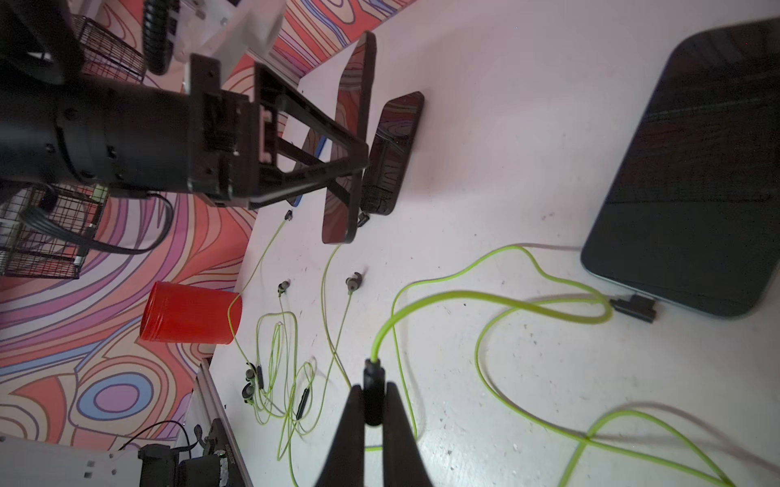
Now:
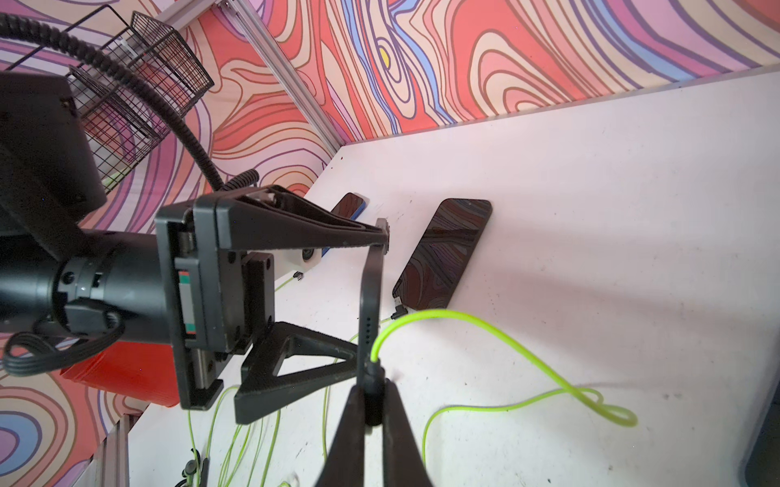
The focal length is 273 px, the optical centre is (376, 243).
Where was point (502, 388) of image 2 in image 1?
[436, 252]
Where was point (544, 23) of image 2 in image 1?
out of view
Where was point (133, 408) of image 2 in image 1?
[206, 353]
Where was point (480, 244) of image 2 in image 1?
[416, 138]
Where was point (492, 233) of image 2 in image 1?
[426, 123]
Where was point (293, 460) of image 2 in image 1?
[310, 347]
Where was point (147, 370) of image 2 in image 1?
[199, 321]
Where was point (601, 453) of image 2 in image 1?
[498, 274]
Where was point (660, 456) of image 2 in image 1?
[536, 262]
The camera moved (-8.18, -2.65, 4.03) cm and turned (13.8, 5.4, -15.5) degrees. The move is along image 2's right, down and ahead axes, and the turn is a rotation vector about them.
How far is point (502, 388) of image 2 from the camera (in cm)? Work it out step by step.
In image 1: (436, 252)
Lens distortion: small, but non-square pixels can throw off triangulation
Estimated depth ≈ 22.2 cm
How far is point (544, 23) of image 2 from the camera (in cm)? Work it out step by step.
In image 1: out of view, so can't triangulate
Estimated depth ≈ 34.3 cm
